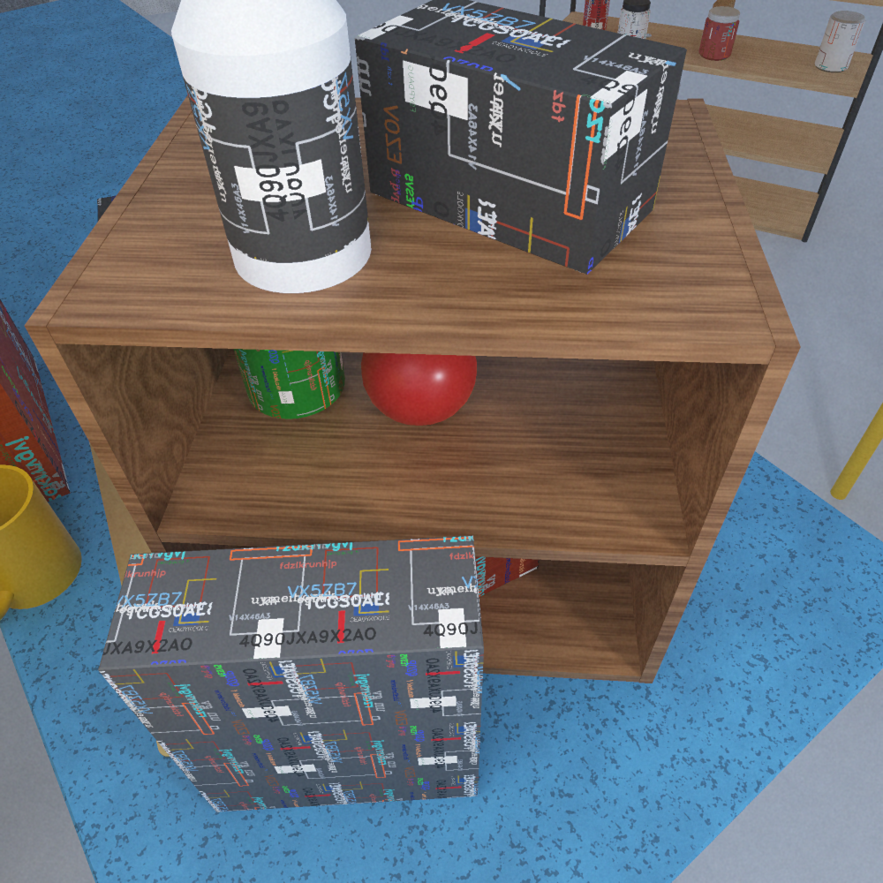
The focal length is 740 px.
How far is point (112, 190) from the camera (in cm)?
97.5
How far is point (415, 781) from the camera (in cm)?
42.9
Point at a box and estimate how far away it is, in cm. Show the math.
Position in the image: (307, 669)
Endpoints: (111, 686), (482, 666)
Size in pixels = √((482 − 111)² + (686 − 666)²) = 372 px
Actual size ≈ 16.1 cm
Depth = focal length × actual size / size in pixels = 740 × 16.1 / 372 = 32.0 cm
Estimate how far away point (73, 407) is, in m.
0.34
